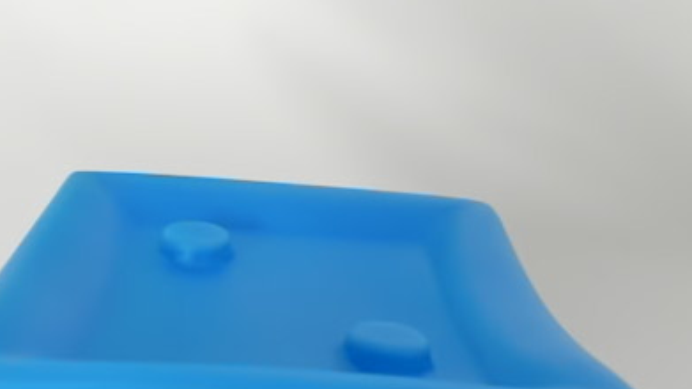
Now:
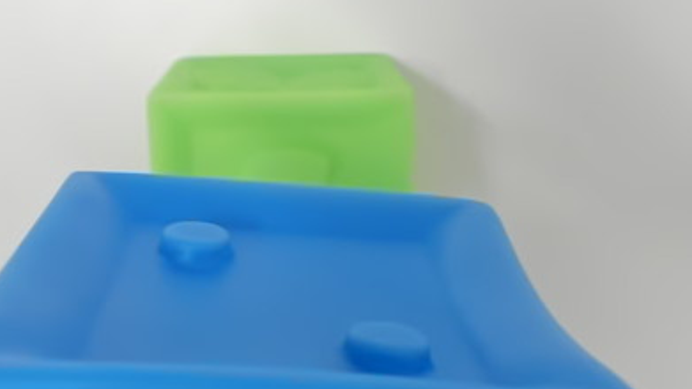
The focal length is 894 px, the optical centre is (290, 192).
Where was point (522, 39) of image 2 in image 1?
out of view
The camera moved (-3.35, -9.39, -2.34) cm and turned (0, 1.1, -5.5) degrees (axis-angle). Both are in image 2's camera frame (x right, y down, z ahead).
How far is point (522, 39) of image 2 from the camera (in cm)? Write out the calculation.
In image 1: out of view, so can't triangulate
Depth ≈ 22.7 cm
